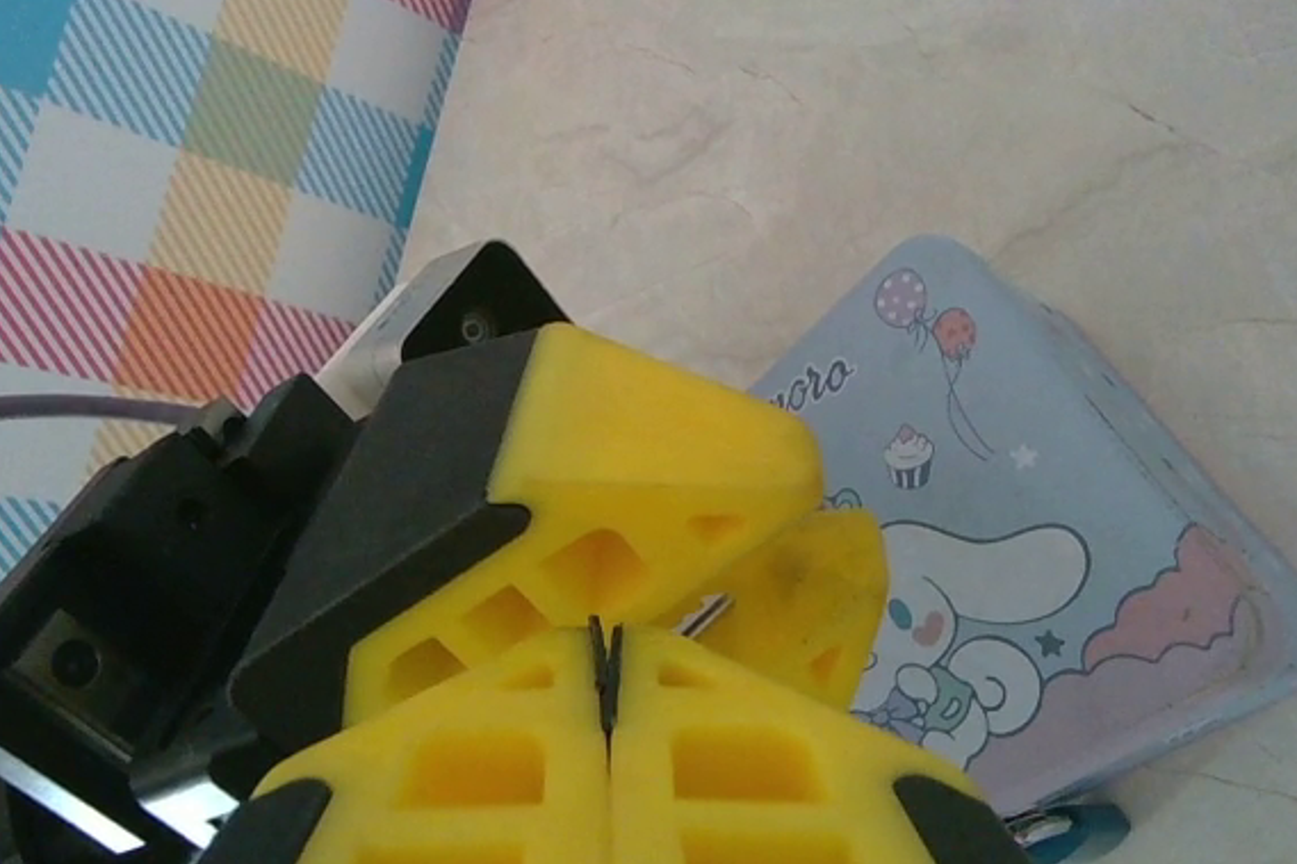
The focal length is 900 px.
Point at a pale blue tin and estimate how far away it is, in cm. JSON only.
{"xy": [1013, 475], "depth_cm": 21.0}
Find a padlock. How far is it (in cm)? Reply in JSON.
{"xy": [1077, 835], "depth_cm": 22.7}
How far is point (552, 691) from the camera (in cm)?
7.7
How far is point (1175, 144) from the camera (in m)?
0.271
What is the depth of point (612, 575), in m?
0.105
